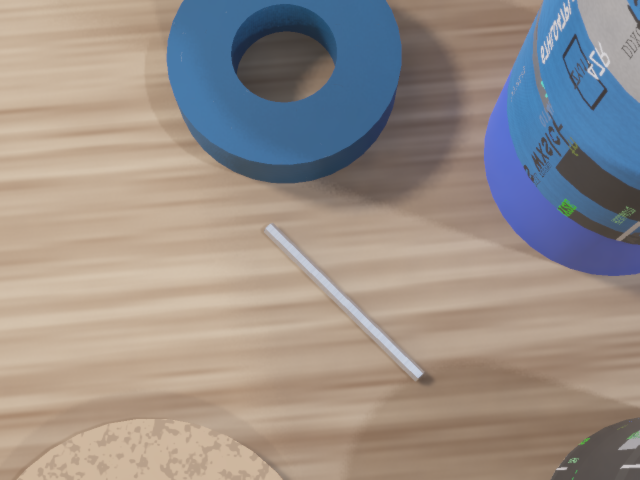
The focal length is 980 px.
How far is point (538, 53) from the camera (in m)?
0.229
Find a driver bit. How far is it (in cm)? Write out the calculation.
Position in the image: (344, 302)
Endpoints: (267, 226), (419, 376)
Size in pixels = sqrt((419 - 267)**2 + (376 - 226)**2) = 214 px
Physical size ~ 6.4 cm
Depth = focal length * physical size / size in pixels = 980 * 6.4 / 214 = 29.3 cm
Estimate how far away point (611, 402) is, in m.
0.289
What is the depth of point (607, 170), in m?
0.222
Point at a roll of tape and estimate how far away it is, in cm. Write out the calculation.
Position in the image: (284, 128)
Endpoints: (173, 92), (395, 92)
Size in pixels = 395 - 173 = 222 px
Physical size ~ 6.6 cm
Depth = focal length * physical size / size in pixels = 980 * 6.6 / 222 = 29.1 cm
